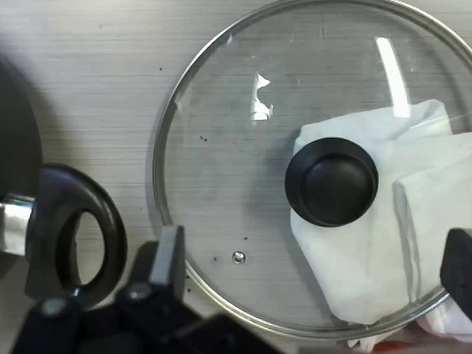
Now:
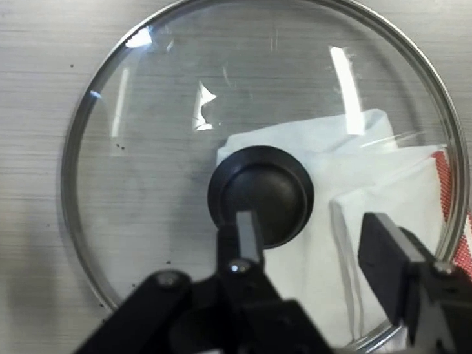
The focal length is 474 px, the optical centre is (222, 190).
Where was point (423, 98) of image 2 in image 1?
out of view
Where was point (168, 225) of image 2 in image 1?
[244, 206]
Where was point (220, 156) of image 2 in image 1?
[297, 146]
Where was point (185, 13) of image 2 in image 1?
[260, 19]
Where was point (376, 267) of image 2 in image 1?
on the gripper
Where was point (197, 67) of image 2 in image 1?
[270, 67]
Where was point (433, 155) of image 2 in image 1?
out of view
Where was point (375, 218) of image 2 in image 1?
moved
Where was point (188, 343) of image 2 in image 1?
on the gripper
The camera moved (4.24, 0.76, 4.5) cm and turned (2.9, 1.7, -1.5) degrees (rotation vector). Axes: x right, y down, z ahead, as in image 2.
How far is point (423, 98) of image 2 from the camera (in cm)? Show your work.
Match in image 1: out of view, so can't triangulate
Estimated depth ~ 30.5 cm
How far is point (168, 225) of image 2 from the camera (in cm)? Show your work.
Match in image 1: (244, 206)
Lens distortion: small
With the camera's turn undone = (244, 206) rotated by (-2.9, -1.7, 1.5) degrees = (229, 230)
Disparity in x = 229 - 168 = 61 px
Pixels from centre = 229 - 222 = 7 px
Depth = (focal length * move right - pixels from centre * move ahead) / disparity = (474 * 4.24 - 7 * 4.5) / 61 = (2009.76 - 31.5) / 61 = 1978.26 / 61 = 32.4 cm
